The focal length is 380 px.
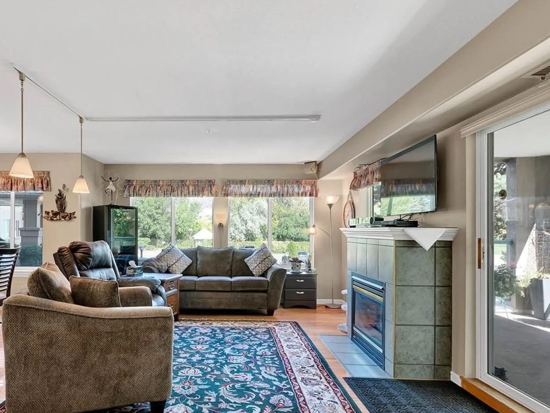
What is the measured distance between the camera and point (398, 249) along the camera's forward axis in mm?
3447

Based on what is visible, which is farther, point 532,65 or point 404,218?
point 404,218

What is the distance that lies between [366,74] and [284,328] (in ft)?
9.85

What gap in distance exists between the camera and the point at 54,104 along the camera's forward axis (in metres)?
3.44

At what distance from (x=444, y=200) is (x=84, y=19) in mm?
3086

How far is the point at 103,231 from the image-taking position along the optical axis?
5622 millimetres

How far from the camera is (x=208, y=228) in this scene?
22.2 feet

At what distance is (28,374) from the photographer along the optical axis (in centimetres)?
189

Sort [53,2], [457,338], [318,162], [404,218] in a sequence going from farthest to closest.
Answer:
[318,162] > [404,218] > [457,338] > [53,2]

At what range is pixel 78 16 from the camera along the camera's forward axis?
2.05 m

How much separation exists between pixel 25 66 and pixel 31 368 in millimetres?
2124

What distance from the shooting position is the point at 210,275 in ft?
19.9

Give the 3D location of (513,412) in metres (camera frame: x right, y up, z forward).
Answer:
(1.48, -1.31, 2.62)

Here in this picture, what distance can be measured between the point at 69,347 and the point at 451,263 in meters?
3.03

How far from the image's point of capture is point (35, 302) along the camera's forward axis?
74.7 inches

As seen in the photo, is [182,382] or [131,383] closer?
[131,383]

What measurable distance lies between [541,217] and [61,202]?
5.64 meters

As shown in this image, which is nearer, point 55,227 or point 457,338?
point 457,338

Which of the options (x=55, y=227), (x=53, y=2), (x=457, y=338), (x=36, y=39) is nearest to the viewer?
(x=53, y=2)

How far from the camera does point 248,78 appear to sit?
3.10m

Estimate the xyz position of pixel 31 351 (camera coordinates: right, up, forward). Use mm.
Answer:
(-1342, -801, 1884)

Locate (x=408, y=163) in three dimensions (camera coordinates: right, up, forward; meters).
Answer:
(1.23, 0.40, 3.93)

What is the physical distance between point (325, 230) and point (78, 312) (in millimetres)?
5269
